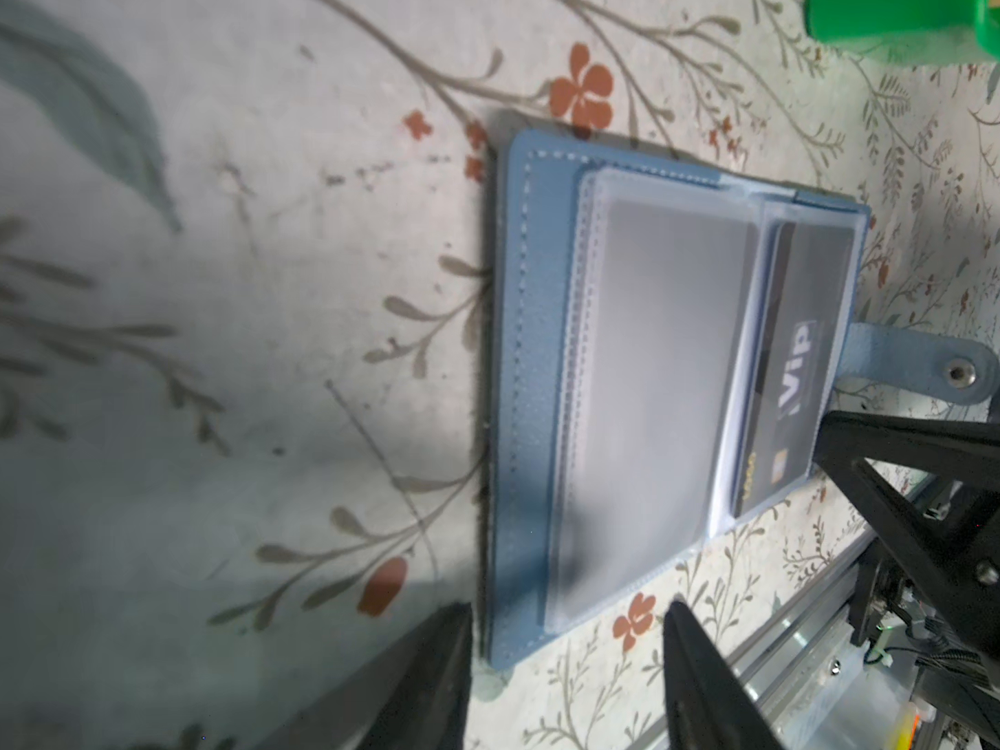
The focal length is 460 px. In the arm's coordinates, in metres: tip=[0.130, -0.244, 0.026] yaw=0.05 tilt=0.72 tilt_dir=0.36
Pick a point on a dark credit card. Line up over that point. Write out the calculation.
Dark credit card: pixel (809, 272)
Spot straight below the gripper: (530, 604)
Gap right in the image ≈ 0.101 m
Gap up in the image ≈ 0.063 m
Image right, in the arm's axes = (cos(yaw), sin(yaw)) = (cos(0.05), sin(0.05)) = (0.999, 0.050)
Image up, in the arm's axes = (-sin(yaw), cos(yaw)) = (-0.050, 0.999)
Move = gap right * image right + gap up * image up = 0.101 * (0.999, 0.050) + 0.063 * (-0.050, 0.999) = (0.098, 0.068) m
Goal = tip + move = (0.130, -0.244) + (0.098, 0.068) = (0.228, -0.176) m
Distance to move = sqrt(0.098^2 + 0.068^2) = 0.119 m
Already lined up (within 0.02 m)? 0.119 >= 0.02, so no
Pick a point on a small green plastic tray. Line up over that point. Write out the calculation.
Small green plastic tray: pixel (901, 8)
Spot straight below the gripper: (530, 604)
Gap right in the image ≈ 0.091 m
Gap up in the image ≈ 0.122 m
Image right, in the arm's axes = (cos(yaw), sin(yaw)) = (cos(0.05), sin(0.05)) = (0.999, 0.050)
Image up, in the arm's axes = (-sin(yaw), cos(yaw)) = (-0.050, 0.999)
Move = gap right * image right + gap up * image up = 0.091 * (0.999, 0.050) + 0.122 * (-0.050, 0.999) = (0.085, 0.126) m
Goal = tip + move = (0.130, -0.244) + (0.085, 0.126) = (0.215, -0.118) m
Distance to move = sqrt(0.085^2 + 0.126^2) = 0.152 m
Already lined up (within 0.02 m)? 0.152 >= 0.02, so no
